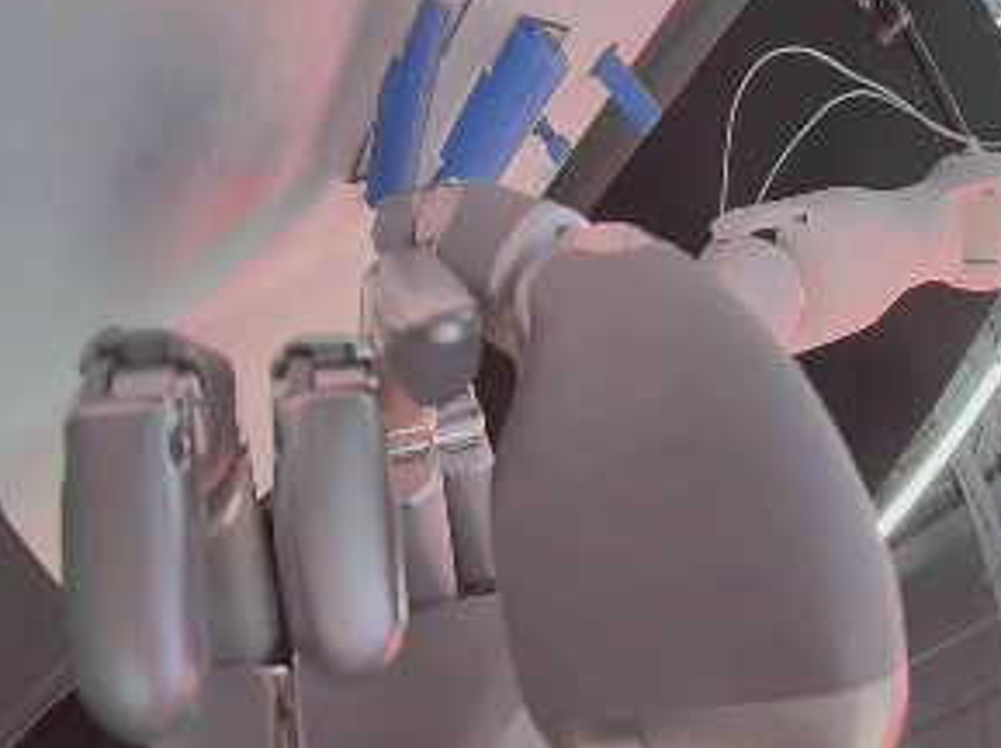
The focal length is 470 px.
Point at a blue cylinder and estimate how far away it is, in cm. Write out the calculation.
Location: (517, 88)
Edge pixels: (476, 91), (535, 127)
Span in the image = √((535 − 476)² + (127 − 91)²) = 69 px
Actual span ≈ 2.2 cm
Depth = focal length × actual span ÷ span in the image = 470 × 2.2 ÷ 69 = 15.0 cm
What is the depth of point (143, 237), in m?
0.09
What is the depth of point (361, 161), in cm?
12.6
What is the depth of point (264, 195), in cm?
11.8
